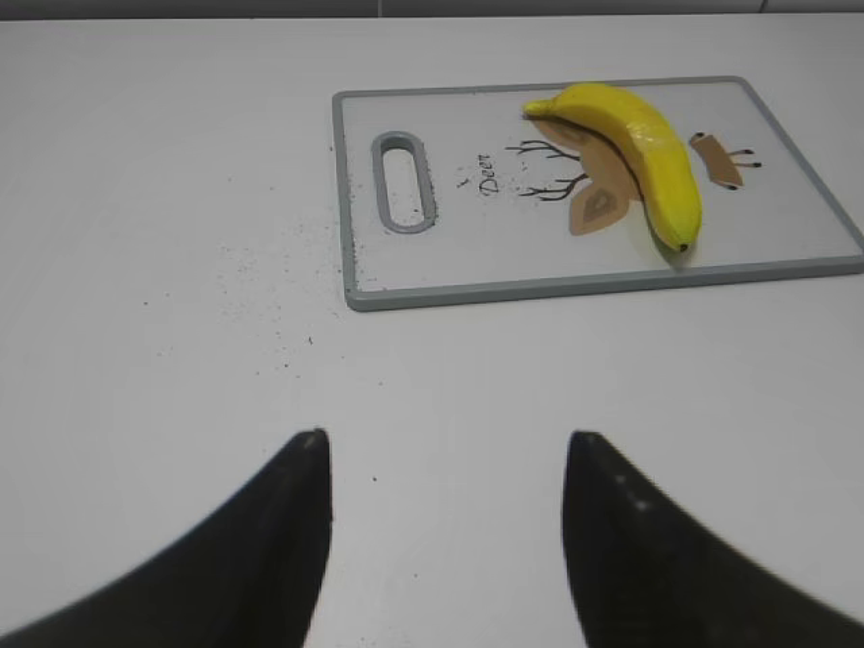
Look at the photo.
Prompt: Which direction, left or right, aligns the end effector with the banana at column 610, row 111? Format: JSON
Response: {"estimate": "right"}

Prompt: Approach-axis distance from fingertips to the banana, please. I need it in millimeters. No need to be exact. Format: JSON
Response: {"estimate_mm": 412}

